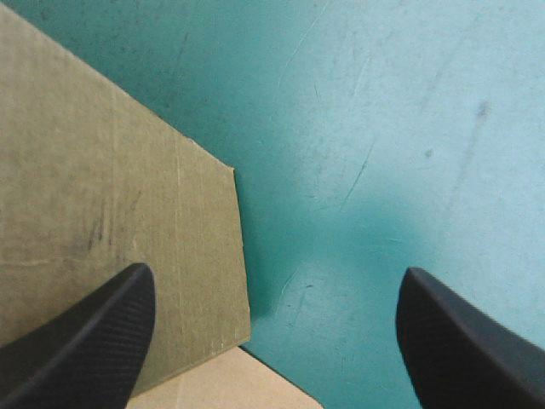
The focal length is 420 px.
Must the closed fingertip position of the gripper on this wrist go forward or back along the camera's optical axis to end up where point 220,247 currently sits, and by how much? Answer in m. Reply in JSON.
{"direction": "forward", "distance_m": 0.104}

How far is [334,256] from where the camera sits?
259 mm

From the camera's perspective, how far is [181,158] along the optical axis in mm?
188

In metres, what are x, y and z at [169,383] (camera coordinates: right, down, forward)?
(-0.068, 0.133, 0.283)

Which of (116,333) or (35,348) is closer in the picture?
(35,348)

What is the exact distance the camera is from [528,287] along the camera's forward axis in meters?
0.232

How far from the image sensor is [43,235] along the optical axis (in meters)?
0.101

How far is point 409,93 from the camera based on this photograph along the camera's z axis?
0.827ft

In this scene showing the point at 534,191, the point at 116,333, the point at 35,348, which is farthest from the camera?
the point at 534,191

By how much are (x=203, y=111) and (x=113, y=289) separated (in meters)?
0.199

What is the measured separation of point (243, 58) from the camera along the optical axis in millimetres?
279

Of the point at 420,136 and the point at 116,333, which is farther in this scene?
the point at 420,136

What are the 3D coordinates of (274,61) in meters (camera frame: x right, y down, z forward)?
(0.002, -0.080, 0.273)

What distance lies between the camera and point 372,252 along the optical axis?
0.832 ft

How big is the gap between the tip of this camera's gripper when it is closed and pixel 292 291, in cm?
14.7

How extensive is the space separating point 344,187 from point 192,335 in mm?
130

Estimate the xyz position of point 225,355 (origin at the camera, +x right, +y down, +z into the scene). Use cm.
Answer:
(-3.0, 11.1, 27.4)

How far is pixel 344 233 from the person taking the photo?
0.258m

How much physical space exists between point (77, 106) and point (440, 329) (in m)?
0.110

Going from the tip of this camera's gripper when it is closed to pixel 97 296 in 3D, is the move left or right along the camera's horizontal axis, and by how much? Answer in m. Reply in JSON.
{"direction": "left", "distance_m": 0.041}

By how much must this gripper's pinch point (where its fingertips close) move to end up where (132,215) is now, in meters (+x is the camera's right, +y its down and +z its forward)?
(-0.048, -0.022, 0.018)

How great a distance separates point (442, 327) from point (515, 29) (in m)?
0.212

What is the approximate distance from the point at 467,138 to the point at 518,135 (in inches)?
1.03

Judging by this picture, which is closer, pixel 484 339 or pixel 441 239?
pixel 484 339

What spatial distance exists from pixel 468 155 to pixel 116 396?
0.217 metres

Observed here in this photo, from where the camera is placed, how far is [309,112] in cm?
26.7

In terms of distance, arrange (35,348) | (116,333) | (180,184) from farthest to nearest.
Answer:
(180,184)
(116,333)
(35,348)
